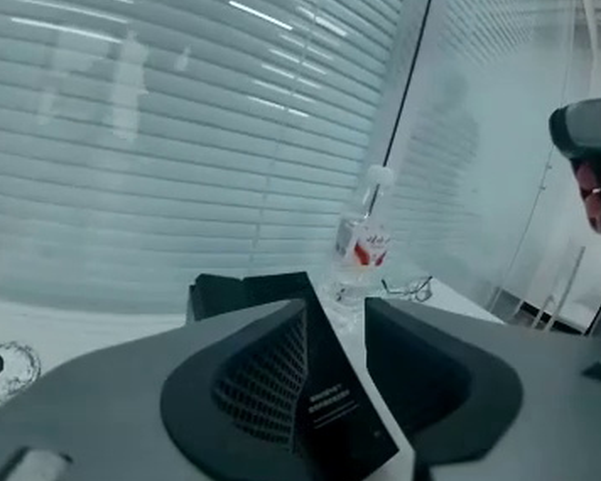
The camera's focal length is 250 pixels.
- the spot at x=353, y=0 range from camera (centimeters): 23.9
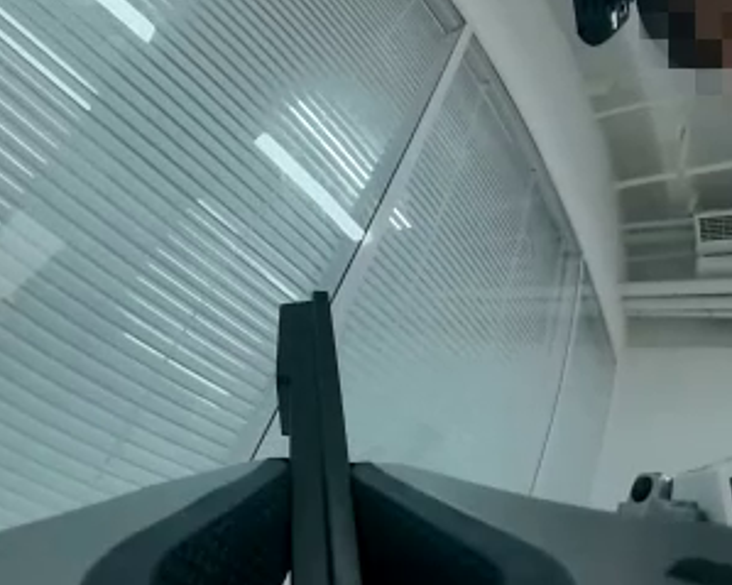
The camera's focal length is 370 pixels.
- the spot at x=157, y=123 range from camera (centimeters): 39.0
